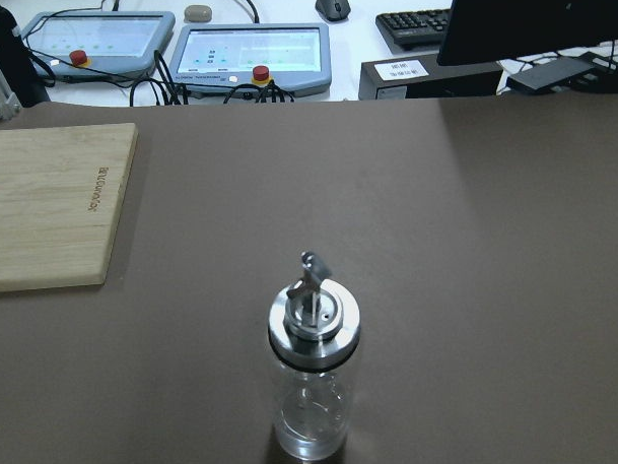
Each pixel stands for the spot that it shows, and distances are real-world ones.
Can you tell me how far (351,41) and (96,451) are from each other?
85.9 cm

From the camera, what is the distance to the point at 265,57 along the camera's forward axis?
87.1 centimetres

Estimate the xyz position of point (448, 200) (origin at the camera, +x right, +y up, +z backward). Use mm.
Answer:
(159, 36, -536)

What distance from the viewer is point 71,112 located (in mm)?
629

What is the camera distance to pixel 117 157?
0.558 m

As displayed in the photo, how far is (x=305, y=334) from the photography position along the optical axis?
0.246m

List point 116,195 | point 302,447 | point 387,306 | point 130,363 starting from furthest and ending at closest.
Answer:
1. point 116,195
2. point 387,306
3. point 130,363
4. point 302,447

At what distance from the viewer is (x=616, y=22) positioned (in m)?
0.687

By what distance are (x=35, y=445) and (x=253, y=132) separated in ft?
1.345

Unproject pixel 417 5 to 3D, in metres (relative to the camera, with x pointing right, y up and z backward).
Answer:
(0.249, 0.518, -1.068)

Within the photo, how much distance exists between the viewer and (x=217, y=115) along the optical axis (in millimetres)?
637

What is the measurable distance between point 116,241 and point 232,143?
191mm

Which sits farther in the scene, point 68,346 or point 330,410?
point 68,346

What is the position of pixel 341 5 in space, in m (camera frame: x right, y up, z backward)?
(0.071, 0.492, -1.016)

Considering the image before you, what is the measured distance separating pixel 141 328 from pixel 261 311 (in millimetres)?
110

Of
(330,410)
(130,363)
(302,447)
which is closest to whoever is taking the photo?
(330,410)

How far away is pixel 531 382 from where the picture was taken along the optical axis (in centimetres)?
39.9

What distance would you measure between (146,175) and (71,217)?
0.101 metres

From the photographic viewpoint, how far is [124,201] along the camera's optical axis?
0.535m

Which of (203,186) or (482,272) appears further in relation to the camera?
(203,186)

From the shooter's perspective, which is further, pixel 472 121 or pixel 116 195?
pixel 472 121

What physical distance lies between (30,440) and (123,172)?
0.948 ft

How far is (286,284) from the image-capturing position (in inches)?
18.25
